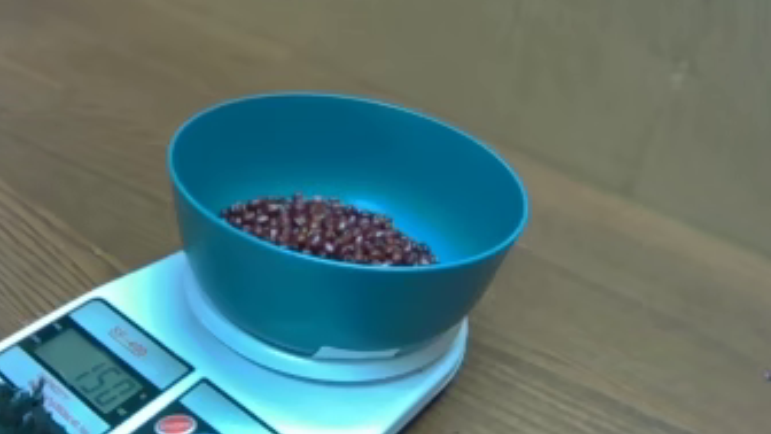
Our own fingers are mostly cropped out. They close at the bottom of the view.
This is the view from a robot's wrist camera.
horizontal and vertical gripper correction for the white scale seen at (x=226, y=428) (centimetres): 7.8 left, then 15.6 down
side offset from the gripper to the blue bowl seen at (x=347, y=150) (centimetres): 4.1 left
